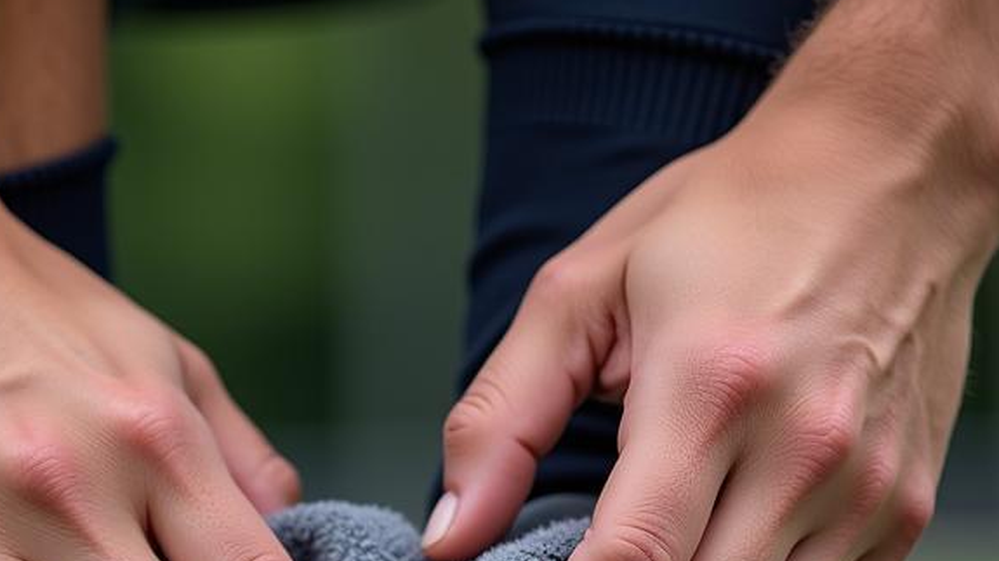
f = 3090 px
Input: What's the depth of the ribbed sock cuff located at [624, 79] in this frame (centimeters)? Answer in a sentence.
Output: The camera is separated from the ribbed sock cuff located at [624, 79] by 73.8 cm.
